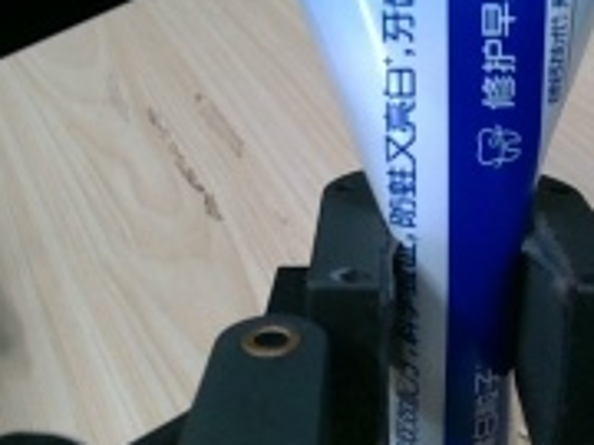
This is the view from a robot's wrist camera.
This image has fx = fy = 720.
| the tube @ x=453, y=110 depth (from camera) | 7.7cm |
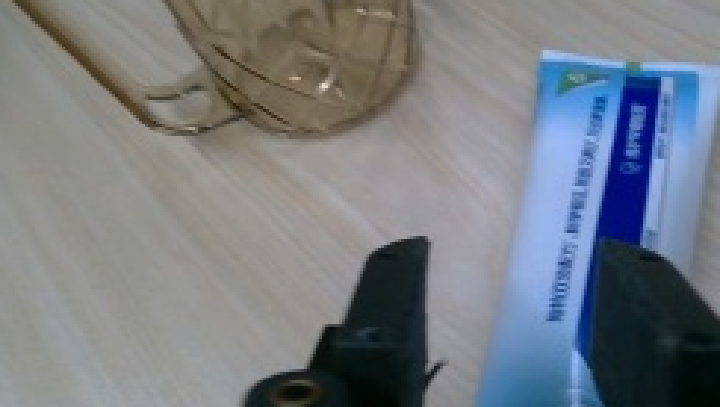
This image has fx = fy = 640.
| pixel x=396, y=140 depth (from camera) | 21.2cm |
